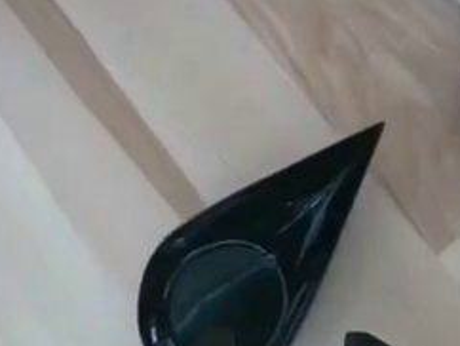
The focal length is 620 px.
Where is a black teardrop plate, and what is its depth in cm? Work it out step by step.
Pixel: (236, 269)
Edge pixels: (198, 215), (325, 271)
Size in pixels = √((325 − 198)² + (271 − 215)²) = 139 px
Real size ≈ 3.9 cm
Distance = focal length × real size ÷ size in pixels = 620 × 3.9 ÷ 139 = 17.4 cm
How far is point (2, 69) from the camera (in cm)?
23.4
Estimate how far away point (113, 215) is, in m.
0.215
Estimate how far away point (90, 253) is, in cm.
22.0
